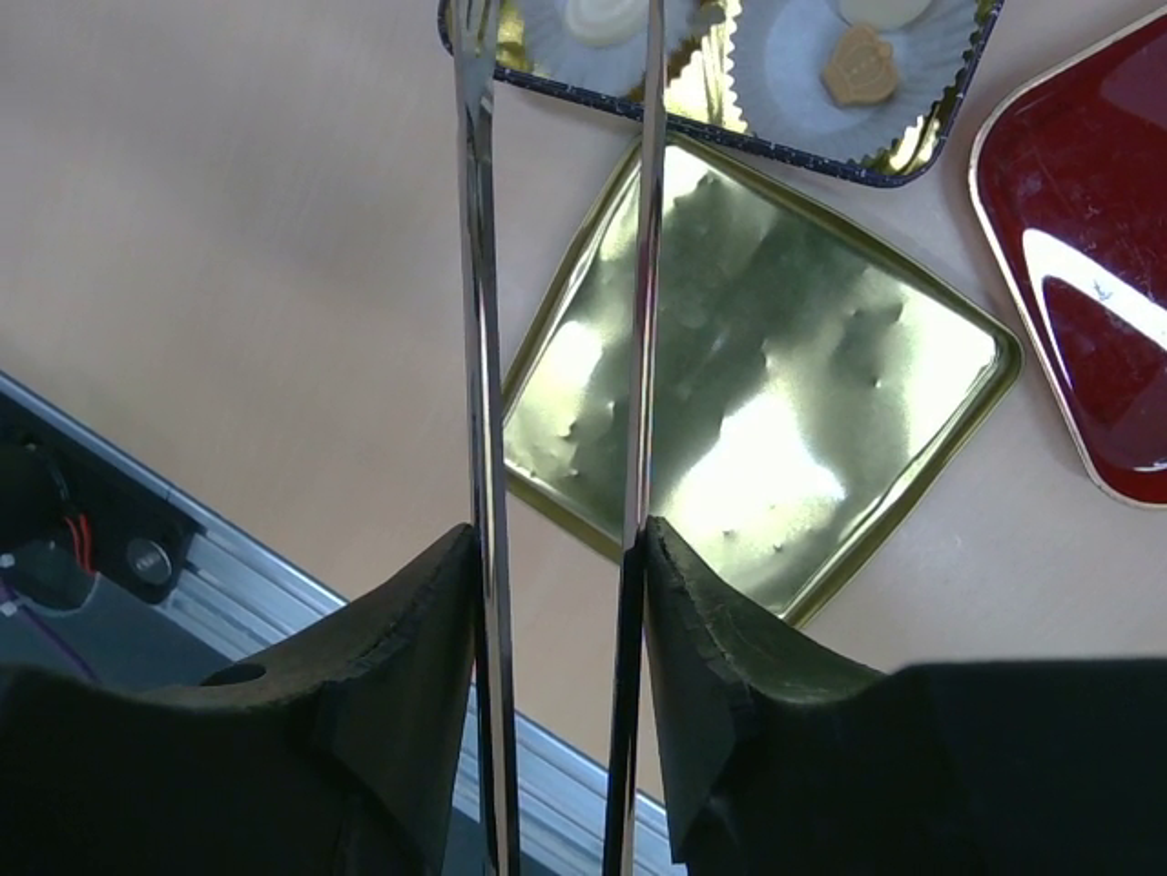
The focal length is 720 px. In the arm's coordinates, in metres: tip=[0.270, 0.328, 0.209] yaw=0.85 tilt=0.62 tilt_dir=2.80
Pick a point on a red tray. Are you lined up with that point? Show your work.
Red tray: pixel (1071, 154)
Spot straight below the gripper: (681, 369)
Offset right in the image: about 0.137 m
Offset up in the image: about 0.084 m
Image right, in the arm's axes = (cos(yaw), sin(yaw)) = (cos(0.85), sin(0.85)) = (0.660, 0.751)
Image up, in the arm's axes = (-sin(yaw), cos(yaw)) = (-0.751, 0.660)
Move = offset right * image right + offset up * image up = 0.137 * (0.660, 0.751) + 0.084 * (-0.751, 0.660) = (0.027, 0.158) m
New position = tip + move = (0.270, 0.328) + (0.027, 0.158) = (0.297, 0.486) m
Distance to move = sqrt(0.027^2 + 0.158^2) = 0.160 m
Lined up (within 0.02 m)? 0.160 >= 0.02, so no
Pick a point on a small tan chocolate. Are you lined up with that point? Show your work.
Small tan chocolate: pixel (861, 77)
Spot straight below the gripper: (681, 369)
Offset right in the image: about 0.062 m
Offset up in the image: about 0.109 m
Image right, in the arm's axes = (cos(yaw), sin(yaw)) = (cos(0.85), sin(0.85)) = (0.660, 0.751)
Image up, in the arm's axes = (-sin(yaw), cos(yaw)) = (-0.751, 0.660)
Move = offset right * image right + offset up * image up = 0.062 * (0.660, 0.751) + 0.109 * (-0.751, 0.660) = (-0.041, 0.119) m
New position = tip + move = (0.270, 0.328) + (-0.041, 0.119) = (0.229, 0.447) m
Distance to move = sqrt((-0.041)^2 + 0.119^2) = 0.126 m
Lined up (within 0.02 m)? 0.126 >= 0.02, so no
